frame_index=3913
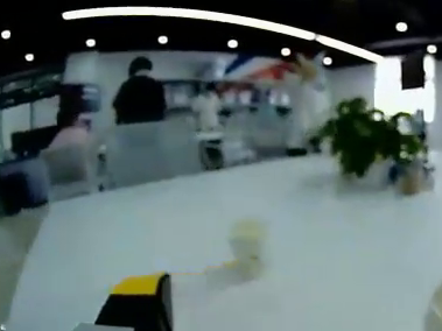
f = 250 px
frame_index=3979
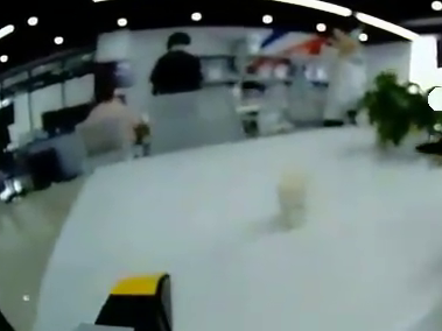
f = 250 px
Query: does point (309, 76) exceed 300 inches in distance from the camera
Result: no
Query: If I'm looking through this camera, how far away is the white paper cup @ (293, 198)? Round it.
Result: The camera is 16 inches from the white paper cup @ (293, 198).
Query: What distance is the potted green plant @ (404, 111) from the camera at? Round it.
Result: Close to 24 inches.
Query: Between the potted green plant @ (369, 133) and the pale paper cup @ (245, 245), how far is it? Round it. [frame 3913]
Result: 21 inches
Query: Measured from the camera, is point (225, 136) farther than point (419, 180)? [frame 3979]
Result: yes
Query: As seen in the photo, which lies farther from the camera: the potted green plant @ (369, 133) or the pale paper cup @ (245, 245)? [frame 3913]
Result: The potted green plant is the more distant one.
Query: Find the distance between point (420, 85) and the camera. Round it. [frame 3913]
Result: Looks like 57 inches.
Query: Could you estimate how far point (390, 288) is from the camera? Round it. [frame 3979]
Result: It's 9 inches away.
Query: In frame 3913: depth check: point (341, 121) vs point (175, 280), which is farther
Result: The more distant is point (341, 121).
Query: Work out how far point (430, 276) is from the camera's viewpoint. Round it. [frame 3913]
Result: It's 10 inches away.
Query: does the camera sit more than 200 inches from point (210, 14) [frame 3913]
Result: no
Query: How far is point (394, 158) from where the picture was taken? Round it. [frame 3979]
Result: The depth is 28 inches.
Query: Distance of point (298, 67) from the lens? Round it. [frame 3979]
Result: Its depth is about 189 inches.
